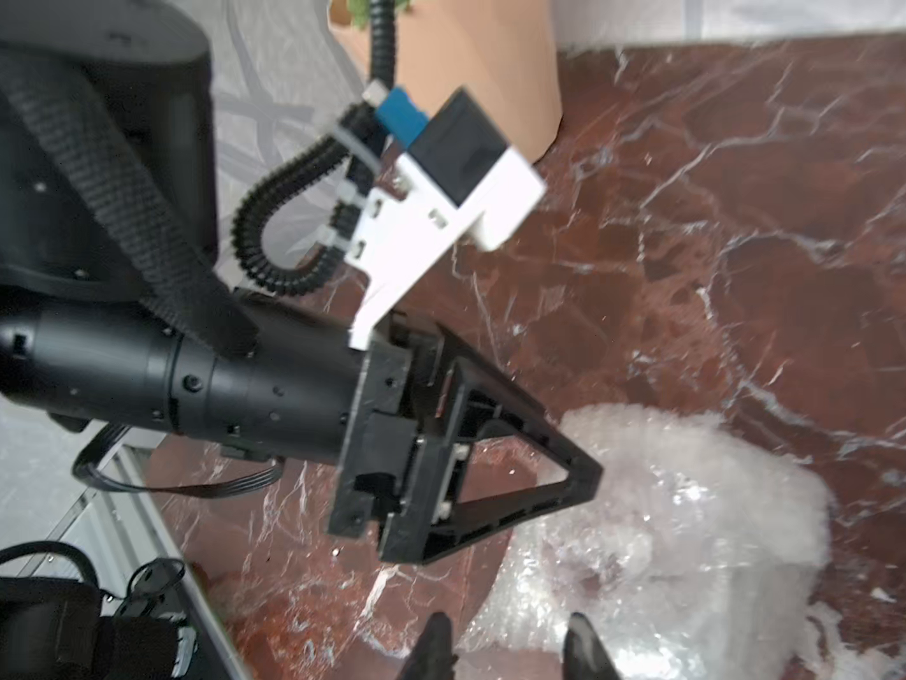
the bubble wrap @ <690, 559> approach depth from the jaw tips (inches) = 2.8
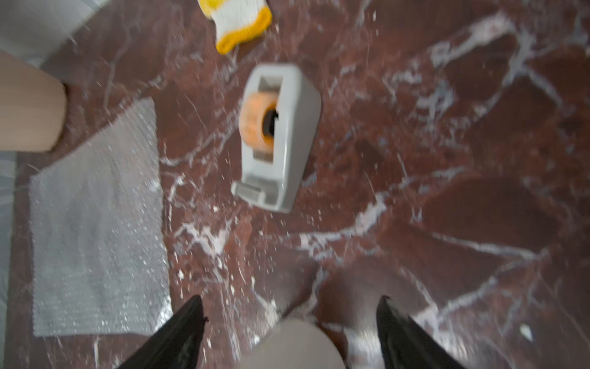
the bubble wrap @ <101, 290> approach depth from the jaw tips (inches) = 6.4
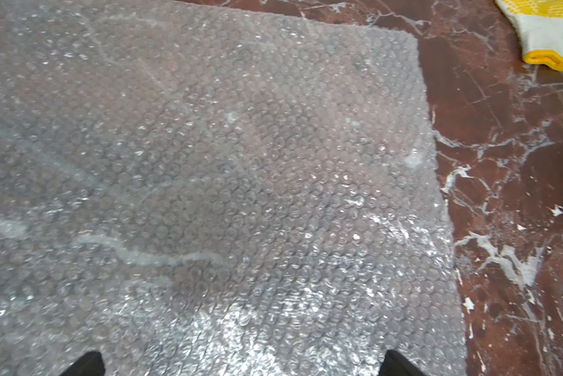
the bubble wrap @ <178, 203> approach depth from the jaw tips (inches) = 5.3
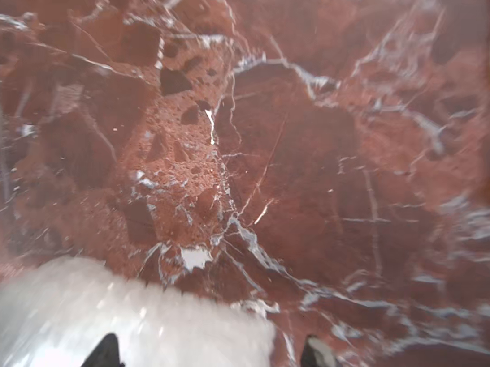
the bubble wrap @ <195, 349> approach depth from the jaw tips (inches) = 0.6
